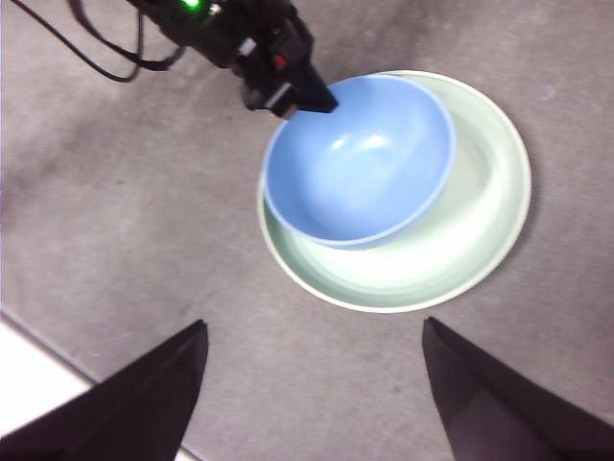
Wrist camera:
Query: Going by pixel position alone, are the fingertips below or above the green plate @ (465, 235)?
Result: Below.
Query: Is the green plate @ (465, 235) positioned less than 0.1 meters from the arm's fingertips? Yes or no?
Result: no
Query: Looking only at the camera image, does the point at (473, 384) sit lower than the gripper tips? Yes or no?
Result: Yes.
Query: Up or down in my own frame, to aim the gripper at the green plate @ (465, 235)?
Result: Down.
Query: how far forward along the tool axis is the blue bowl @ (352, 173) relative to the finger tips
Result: Roughly 9.6 inches.
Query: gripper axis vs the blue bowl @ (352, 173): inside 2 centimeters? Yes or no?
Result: no
